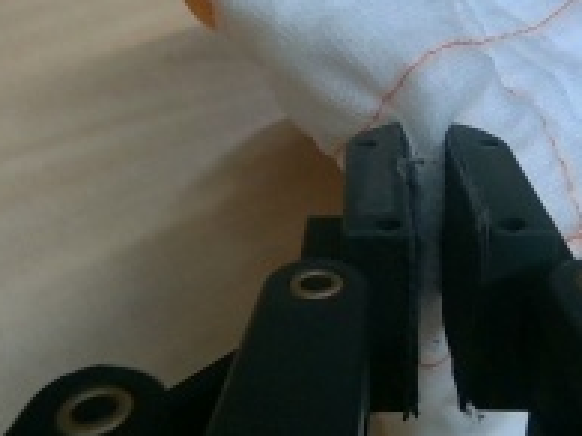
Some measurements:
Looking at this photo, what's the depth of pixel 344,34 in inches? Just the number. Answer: 3.7
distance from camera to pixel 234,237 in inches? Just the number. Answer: 6.4
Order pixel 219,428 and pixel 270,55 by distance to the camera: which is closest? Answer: pixel 219,428
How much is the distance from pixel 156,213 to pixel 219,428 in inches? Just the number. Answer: 4.3
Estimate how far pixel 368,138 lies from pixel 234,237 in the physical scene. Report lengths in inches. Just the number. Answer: 3.0
